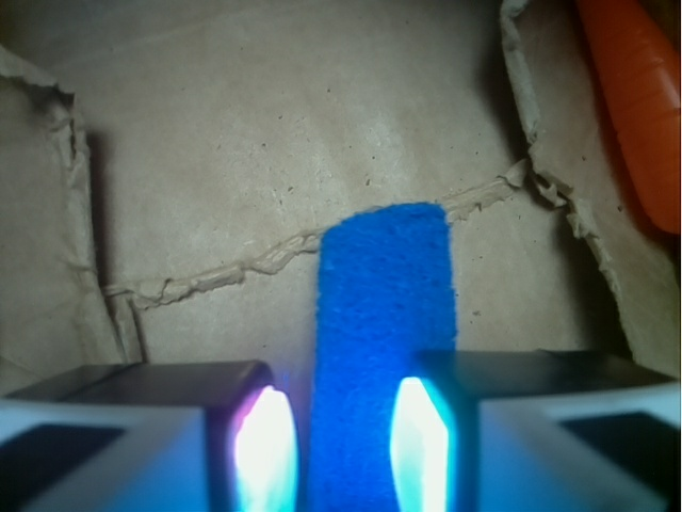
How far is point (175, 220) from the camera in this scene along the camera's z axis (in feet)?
0.246

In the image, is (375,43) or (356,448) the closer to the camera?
(356,448)

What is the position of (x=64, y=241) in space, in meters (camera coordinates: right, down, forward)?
(-0.053, -0.004, 0.068)

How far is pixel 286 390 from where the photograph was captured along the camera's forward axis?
73 mm

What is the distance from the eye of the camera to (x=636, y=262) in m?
0.087

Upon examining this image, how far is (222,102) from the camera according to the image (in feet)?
0.266

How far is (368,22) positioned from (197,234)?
2.82 inches

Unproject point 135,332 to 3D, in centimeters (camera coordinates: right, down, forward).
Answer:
(-3.8, 1.4, 6.9)

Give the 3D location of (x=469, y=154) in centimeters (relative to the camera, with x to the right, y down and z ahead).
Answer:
(3.8, -2.8, 8.9)

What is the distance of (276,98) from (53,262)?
0.060 meters

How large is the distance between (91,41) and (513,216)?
11.3cm

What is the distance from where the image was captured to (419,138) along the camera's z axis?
0.088 meters

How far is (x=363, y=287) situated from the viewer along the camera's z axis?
7.6cm

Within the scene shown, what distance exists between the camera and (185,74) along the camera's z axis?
3.18 inches

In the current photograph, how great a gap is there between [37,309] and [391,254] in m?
0.074

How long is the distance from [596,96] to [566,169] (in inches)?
1.05

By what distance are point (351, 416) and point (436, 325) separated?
0.026 metres

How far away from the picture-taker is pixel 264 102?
0.083 m

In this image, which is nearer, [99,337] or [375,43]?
[99,337]

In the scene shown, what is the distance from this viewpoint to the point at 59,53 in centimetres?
7.6
